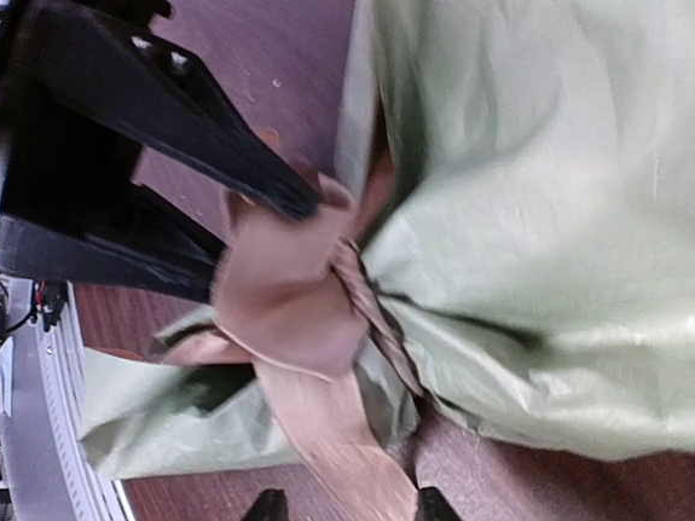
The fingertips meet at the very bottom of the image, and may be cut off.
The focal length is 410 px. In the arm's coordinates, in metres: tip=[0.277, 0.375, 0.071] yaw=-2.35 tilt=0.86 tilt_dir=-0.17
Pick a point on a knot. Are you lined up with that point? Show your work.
Knot: pixel (289, 302)
Spot straight below the gripper: (434, 469)
Error right in the image ~ -0.011 m
Error up in the image ~ 0.052 m
Image right, in the arm's axes = (cos(yaw), sin(yaw)) = (cos(-2.35), sin(-2.35)) = (-0.703, -0.711)
Image up, in the arm's axes = (-sin(yaw), cos(yaw)) = (0.711, -0.703)
Move = error right * image right + error up * image up = -0.011 * (-0.703, -0.711) + 0.052 * (0.711, -0.703) = (0.045, -0.029) m
Target = tip + move = (0.277, 0.375) + (0.045, -0.029) = (0.322, 0.346) m
Distance to move = sqrt(0.045**2 + (-0.029)**2) = 0.054 m
Lined up (within 0.02 m)? 0.054 >= 0.02, so no
